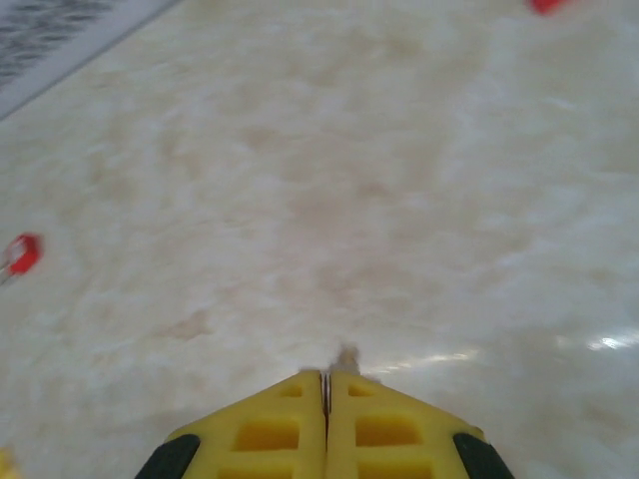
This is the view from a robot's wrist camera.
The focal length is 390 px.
Is the key at [22, 254] farther from the camera than the surface at [506, 337]? (yes/no)
yes

Is the surface at [375, 34] farther from the camera than the surface at [527, 394]? (yes/no)
yes

Is the surface at [621, 210] farther from the camera than the surface at [251, 423]? (yes/no)
yes

Is the surface at [620, 437] farther from the camera than the surface at [227, 22]? (yes/no)
no

How far do you reckon the key at [22, 254] is from the surface at [621, 210] in inches? Roughly is fine.
26

I want to know how far the surface at [620, 437] is from the surface at [527, 394]. Use inches. Roughly is fine.
2

